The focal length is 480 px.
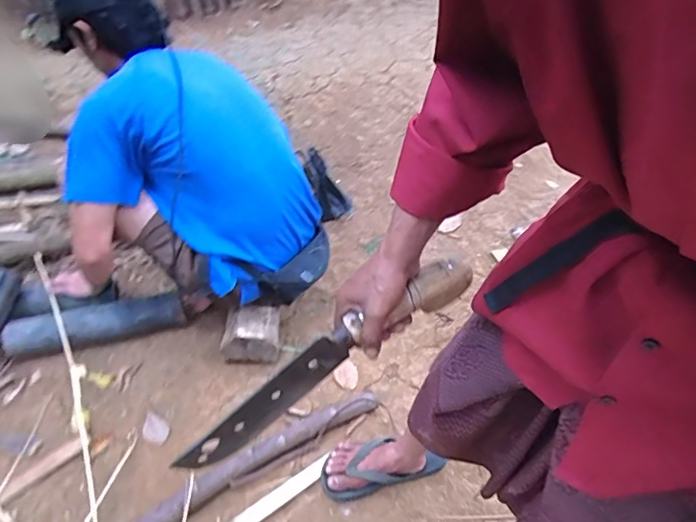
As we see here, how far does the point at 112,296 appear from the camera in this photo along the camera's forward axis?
124.2cm

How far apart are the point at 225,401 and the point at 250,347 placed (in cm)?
13.4

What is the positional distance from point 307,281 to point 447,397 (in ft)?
1.97

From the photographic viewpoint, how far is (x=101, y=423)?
3.506 feet

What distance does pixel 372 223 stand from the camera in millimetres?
1619

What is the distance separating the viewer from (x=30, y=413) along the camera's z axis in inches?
42.61

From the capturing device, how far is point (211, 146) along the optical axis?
38.52 inches

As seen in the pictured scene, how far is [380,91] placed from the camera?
2.28 meters

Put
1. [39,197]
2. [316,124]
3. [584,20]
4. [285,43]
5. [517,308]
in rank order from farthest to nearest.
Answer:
1. [285,43]
2. [316,124]
3. [39,197]
4. [517,308]
5. [584,20]

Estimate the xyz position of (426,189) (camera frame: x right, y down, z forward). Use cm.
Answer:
(7.2, -6.6, 44.4)

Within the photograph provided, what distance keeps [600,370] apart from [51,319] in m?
1.21

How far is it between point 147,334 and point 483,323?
0.93 m

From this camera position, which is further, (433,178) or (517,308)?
(517,308)

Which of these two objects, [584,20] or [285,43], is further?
[285,43]

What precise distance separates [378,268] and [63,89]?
222.5 cm

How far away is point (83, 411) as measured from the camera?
106.8cm

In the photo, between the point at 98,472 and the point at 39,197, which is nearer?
the point at 98,472

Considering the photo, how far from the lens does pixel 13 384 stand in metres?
1.12

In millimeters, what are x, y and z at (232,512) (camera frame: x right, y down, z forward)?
(-225, 489, 939)

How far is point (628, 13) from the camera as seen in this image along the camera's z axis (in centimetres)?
21.5

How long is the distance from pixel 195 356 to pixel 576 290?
0.99 metres

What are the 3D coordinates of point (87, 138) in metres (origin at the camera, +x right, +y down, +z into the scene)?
(-0.506, -0.238, 0.936)

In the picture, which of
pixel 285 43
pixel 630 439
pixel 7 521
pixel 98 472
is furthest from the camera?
pixel 285 43
